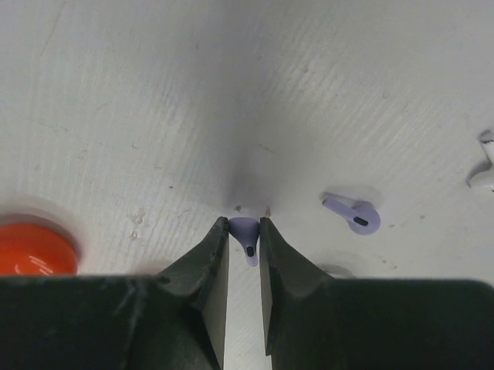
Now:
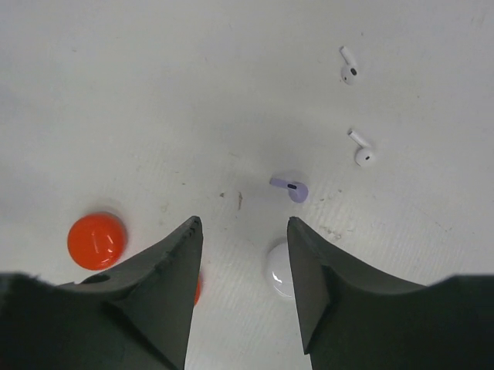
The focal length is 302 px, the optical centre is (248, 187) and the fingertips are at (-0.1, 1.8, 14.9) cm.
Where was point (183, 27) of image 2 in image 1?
out of view
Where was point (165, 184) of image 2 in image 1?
[138, 185]
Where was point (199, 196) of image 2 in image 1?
[197, 206]
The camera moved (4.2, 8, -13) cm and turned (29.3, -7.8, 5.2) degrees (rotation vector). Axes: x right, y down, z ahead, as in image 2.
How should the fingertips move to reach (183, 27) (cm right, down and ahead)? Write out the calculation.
In image 1: out of view, so can't triangulate
Depth by eye ≈ 25.9 cm
Right of the camera ≈ -5.6 cm
Down from the camera ≈ -13.9 cm
From the fingertips = (right, down, depth) - fingertips = (-5.6, -13.9, 25.9) - (-0.1, 1.8, 14.9) = (-5.5, -15.7, 11.0) cm
Between the fingers? no
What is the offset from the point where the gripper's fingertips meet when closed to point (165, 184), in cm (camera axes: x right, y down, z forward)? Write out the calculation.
In image 1: (138, 185)
Lens distortion: small
Corrected for the turn = (138, 185) rotated by (-29.3, 7.8, -5.2) degrees = (179, 360)
Parallax in y = 360 - 184 = 176 px
Pixels from centre = 360 - 187 = 173 px
Depth = (focal length · move down - pixels from centre · move ahead) / parallax = (302 · 8 - 173 · (-13)) / 176 = (2416 - (-2249)) / 176 = 4665 / 176 = 26.5 cm
Right of the camera = (x - centre x) · depth / focal length = (165 - 248) · 26.5 / 302 = -7.3 cm
Down from the camera = (y - centre y) · depth / focal length = (184 - 187) · 26.5 / 302 = -0.3 cm
From the fingertips = (right, down, depth) - fingertips = (-7.3, -0.3, 26.5) - (-0.1, 1.8, 14.9) = (-7.2, -2.1, 11.6) cm
Between the fingers? no
